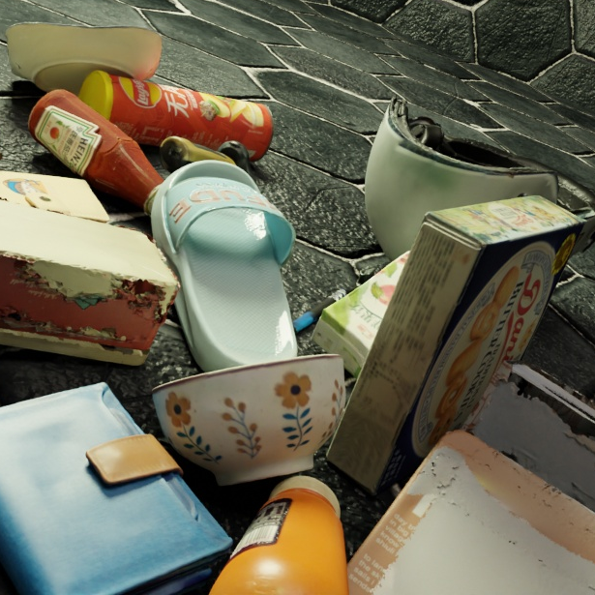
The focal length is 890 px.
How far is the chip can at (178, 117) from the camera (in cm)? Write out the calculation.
Edge pixels: (78, 96), (272, 137)
Real size across the view ≈ 21.9 cm
Apparent size = √((272 - 78)² + (137 - 96)²) = 198 px
Distance = focal length × real size / apparent size = 890 × 21.9 / 198 = 98.4 cm
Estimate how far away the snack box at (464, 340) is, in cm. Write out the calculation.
Edge pixels: (515, 198), (375, 493)
Real size across the view ≈ 22.0 cm
Apparent size = √((515 - 375)² + (493 - 198)²) = 327 px
Distance = focal length × real size / apparent size = 890 × 22.0 / 327 = 59.9 cm
